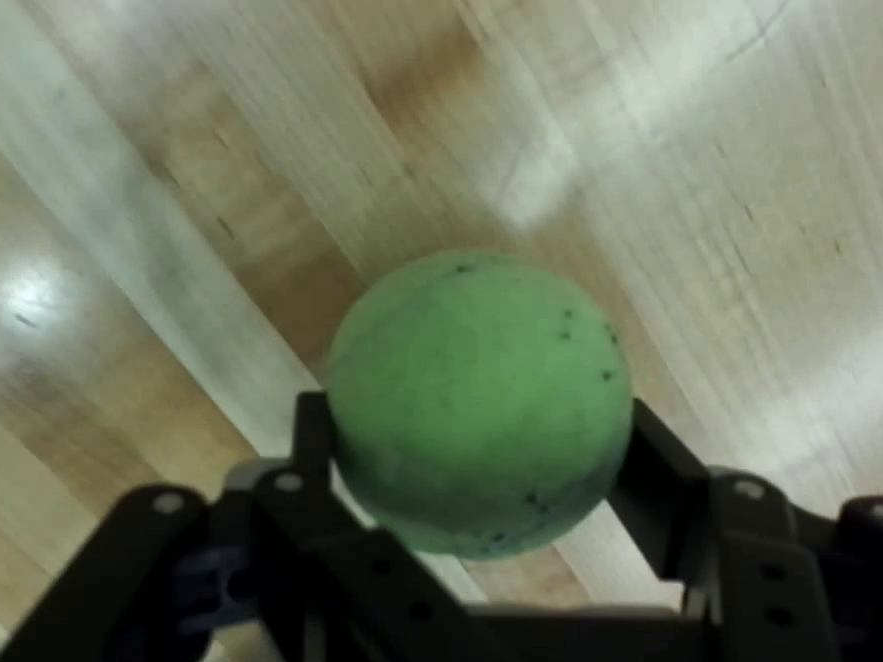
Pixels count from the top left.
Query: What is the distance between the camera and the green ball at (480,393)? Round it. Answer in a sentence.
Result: The camera is separated from the green ball at (480,393) by 0.14 m.
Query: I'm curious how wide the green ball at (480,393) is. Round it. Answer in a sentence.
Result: The true width of the green ball at (480,393) is 0.06 m.
